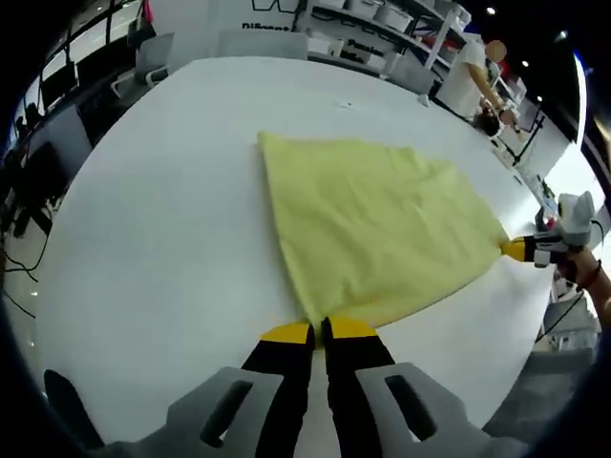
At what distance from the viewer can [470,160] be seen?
42.8cm

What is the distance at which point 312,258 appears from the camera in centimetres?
14.1

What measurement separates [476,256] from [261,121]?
0.337 metres

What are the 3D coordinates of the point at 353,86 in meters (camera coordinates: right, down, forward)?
(0.136, -0.445, 0.508)

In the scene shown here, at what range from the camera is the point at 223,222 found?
0.152 meters

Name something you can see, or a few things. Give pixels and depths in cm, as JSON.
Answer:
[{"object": "yellow garment", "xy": [377, 224], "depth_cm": 16.9}, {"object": "white counter", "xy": [162, 239], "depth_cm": 13.0}]

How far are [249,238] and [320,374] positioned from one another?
0.361ft

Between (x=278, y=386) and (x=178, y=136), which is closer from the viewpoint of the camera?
(x=278, y=386)

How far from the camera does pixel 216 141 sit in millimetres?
208

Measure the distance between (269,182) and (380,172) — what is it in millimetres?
132

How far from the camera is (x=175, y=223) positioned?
0.460ft

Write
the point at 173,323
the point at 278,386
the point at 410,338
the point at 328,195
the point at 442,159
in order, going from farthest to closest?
the point at 442,159, the point at 328,195, the point at 410,338, the point at 173,323, the point at 278,386

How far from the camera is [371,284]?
134 millimetres

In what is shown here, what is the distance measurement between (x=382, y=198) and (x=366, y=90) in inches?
21.18

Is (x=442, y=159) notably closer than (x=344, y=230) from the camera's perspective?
No

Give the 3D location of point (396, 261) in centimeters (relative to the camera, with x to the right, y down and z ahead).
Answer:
(6.8, 2.6, 14.7)

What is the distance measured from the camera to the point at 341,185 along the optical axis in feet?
0.620

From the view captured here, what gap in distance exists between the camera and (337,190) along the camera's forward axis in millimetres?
184
